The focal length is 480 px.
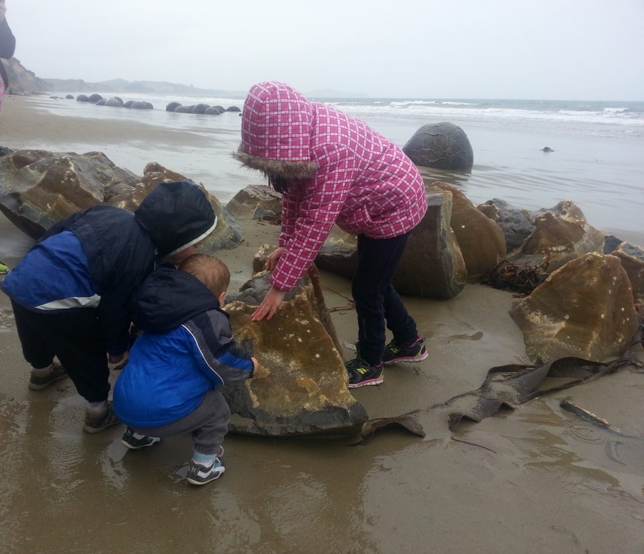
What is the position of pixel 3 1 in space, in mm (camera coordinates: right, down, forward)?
(-2900, -2505, 4414)

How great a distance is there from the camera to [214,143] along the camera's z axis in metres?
12.6

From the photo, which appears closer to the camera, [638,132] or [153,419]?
[153,419]

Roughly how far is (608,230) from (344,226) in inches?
206

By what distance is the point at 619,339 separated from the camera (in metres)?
3.15

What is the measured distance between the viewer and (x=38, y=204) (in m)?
3.85

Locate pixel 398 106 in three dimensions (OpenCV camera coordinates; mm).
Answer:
(6763, -15056, 42906)

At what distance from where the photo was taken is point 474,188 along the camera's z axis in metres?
8.34

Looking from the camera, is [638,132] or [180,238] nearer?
[180,238]

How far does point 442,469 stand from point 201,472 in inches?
37.6

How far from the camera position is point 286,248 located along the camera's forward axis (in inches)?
91.1

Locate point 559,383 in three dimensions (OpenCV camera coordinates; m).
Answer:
(1.34, 0.60, 2.73)

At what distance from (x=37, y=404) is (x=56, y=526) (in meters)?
0.81

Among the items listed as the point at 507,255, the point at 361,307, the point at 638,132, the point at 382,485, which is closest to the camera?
the point at 382,485

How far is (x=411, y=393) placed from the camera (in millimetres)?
2633

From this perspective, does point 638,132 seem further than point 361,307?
Yes

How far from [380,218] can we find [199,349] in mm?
1159

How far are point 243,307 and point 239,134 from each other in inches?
579

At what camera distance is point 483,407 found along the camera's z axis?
2441 mm

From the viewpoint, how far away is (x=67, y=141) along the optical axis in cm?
1133

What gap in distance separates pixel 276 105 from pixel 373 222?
0.75 meters

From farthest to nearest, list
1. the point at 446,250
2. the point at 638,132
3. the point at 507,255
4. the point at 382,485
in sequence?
the point at 638,132
the point at 507,255
the point at 446,250
the point at 382,485

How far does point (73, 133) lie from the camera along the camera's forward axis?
12742 mm
